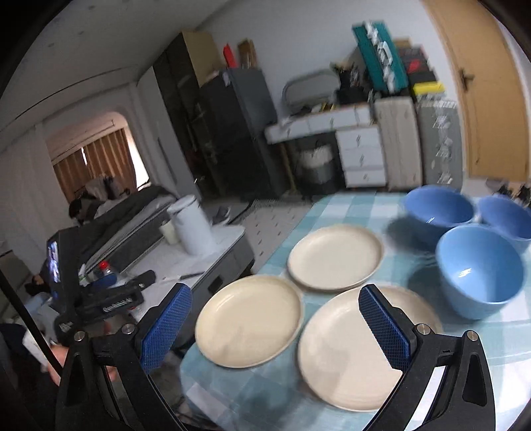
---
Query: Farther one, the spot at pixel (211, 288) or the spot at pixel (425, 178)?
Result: spot at pixel (425, 178)
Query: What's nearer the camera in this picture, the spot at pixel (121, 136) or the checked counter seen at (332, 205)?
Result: checked counter seen at (332, 205)
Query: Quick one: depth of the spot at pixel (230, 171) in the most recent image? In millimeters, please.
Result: 2159
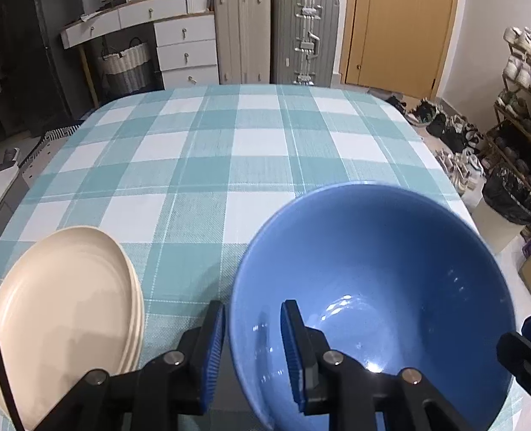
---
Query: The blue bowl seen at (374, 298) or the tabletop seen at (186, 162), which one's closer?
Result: blue bowl
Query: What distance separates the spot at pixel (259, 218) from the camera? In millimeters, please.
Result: 273
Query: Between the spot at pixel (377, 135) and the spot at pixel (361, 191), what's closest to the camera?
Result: spot at pixel (361, 191)
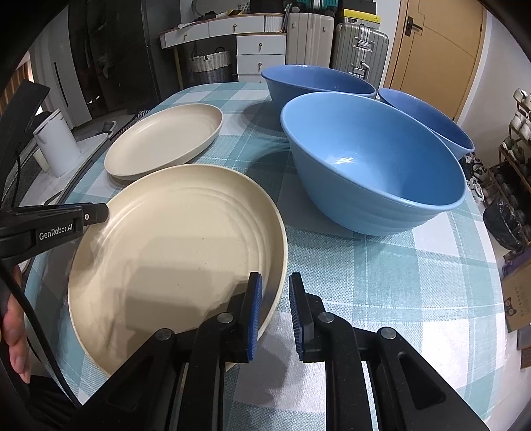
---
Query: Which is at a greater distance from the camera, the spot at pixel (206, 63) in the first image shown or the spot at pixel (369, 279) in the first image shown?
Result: spot at pixel (206, 63) in the first image shown
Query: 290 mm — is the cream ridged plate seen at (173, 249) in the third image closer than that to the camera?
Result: Yes.
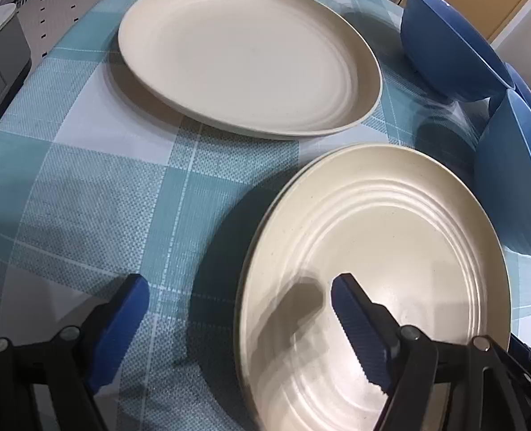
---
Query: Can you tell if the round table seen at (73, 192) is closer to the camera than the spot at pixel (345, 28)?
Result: Yes.
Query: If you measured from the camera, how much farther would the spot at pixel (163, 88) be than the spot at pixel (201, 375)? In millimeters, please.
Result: 37
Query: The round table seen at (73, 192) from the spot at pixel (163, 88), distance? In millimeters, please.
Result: 82
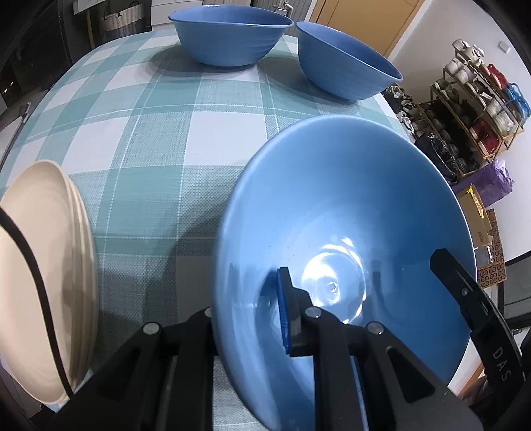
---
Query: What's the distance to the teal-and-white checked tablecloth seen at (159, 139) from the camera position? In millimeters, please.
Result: 162
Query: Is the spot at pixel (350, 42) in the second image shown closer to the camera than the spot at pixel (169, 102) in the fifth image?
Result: No.
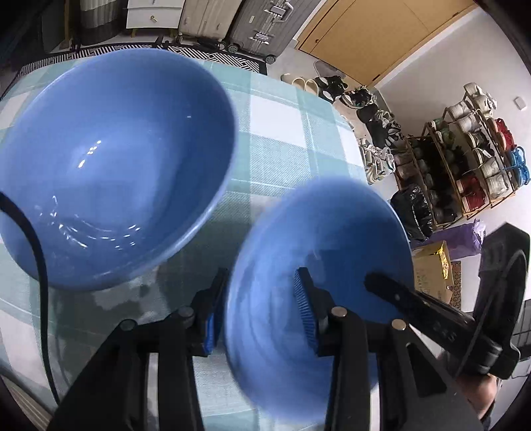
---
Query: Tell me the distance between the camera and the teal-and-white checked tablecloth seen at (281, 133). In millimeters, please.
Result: 241
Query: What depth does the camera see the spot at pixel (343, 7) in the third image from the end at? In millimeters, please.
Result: 263
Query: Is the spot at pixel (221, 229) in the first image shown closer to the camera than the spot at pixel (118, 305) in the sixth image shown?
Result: No.
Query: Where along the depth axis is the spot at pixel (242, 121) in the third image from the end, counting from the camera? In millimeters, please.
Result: 155
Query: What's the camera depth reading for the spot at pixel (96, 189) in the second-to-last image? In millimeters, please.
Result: 132
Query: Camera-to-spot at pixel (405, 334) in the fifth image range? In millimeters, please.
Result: 108
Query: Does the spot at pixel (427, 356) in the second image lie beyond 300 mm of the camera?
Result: No.
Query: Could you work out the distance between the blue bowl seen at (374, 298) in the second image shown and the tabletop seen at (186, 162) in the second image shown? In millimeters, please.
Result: 279
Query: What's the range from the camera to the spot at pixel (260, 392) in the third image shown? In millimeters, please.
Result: 109
